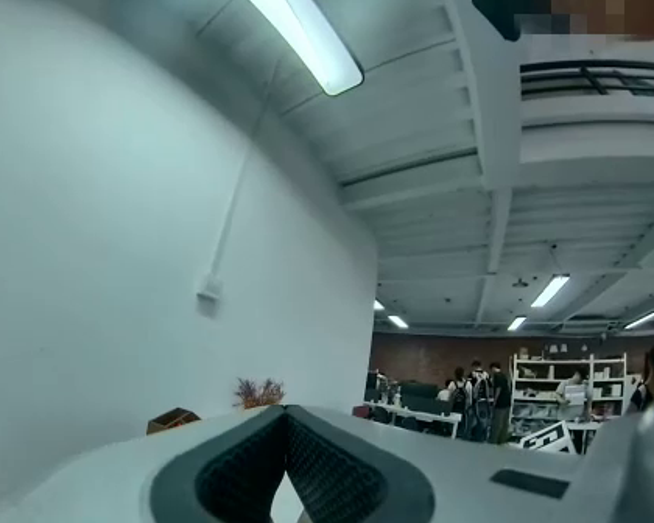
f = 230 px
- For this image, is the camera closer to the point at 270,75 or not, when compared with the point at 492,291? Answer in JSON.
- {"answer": true}
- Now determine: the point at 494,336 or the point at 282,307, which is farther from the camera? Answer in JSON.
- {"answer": "point at 494,336"}
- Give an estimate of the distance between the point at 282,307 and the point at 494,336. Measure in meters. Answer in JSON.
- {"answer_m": 5.49}
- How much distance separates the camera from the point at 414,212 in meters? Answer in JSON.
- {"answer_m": 2.39}
